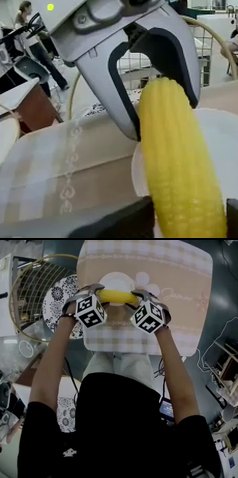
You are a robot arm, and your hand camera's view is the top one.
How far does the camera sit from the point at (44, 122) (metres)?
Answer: 1.432 metres
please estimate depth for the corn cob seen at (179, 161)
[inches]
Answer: 3.6 inches
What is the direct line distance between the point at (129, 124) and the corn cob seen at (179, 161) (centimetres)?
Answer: 6.0 centimetres
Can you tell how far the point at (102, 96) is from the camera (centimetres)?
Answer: 13.3 centimetres
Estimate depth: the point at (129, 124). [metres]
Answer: 0.140 metres
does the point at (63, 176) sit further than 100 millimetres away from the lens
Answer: yes
